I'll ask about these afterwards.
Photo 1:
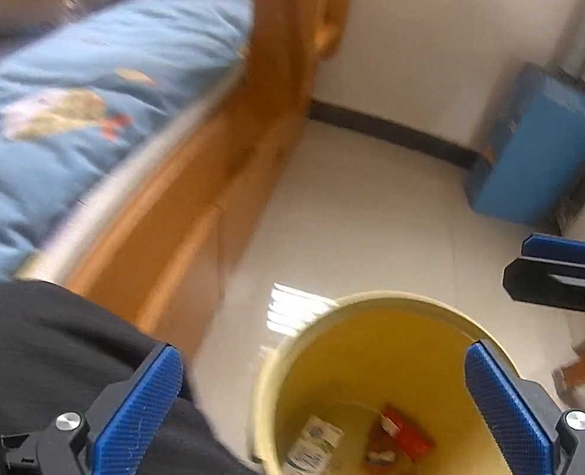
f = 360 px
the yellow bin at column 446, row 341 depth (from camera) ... 392 mm
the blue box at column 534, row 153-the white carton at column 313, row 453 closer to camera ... the white carton
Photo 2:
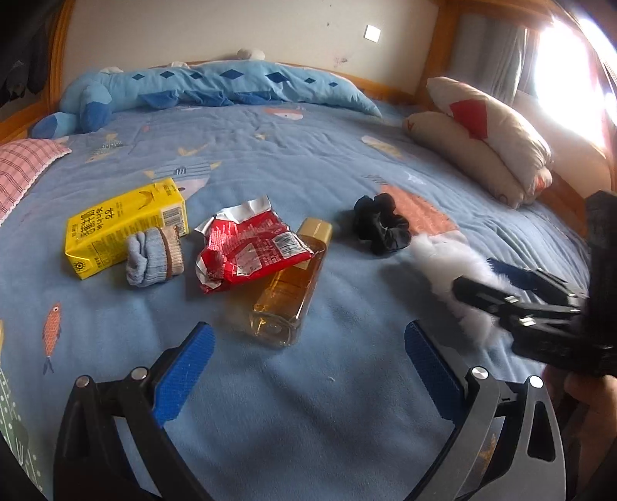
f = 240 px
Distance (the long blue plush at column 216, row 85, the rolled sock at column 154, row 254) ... 832 mm
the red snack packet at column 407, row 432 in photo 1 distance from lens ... 477 mm
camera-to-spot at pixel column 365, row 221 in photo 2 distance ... 234 mm
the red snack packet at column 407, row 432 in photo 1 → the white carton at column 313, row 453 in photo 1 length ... 149 mm
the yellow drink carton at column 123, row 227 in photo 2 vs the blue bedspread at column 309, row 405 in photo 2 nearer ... the blue bedspread
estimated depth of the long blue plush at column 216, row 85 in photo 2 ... 641 mm
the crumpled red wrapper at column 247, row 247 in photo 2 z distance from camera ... 178 mm
